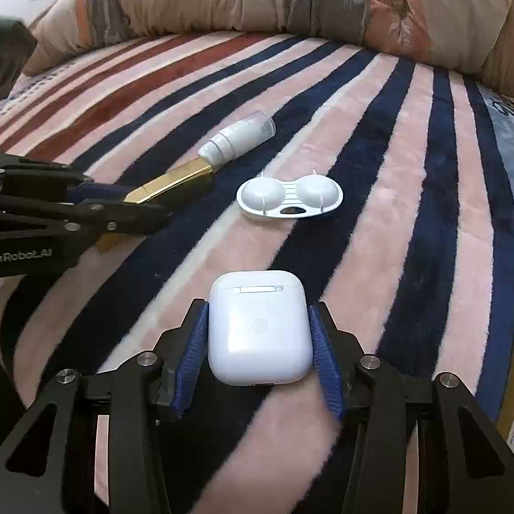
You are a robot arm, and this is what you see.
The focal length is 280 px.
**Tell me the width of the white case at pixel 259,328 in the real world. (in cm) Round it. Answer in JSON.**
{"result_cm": 4}

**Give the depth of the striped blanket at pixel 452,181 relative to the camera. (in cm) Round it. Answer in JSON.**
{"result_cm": 17}

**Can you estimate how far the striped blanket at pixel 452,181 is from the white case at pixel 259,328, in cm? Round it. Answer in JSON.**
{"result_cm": 19}

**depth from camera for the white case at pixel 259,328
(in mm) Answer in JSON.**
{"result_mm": 103}

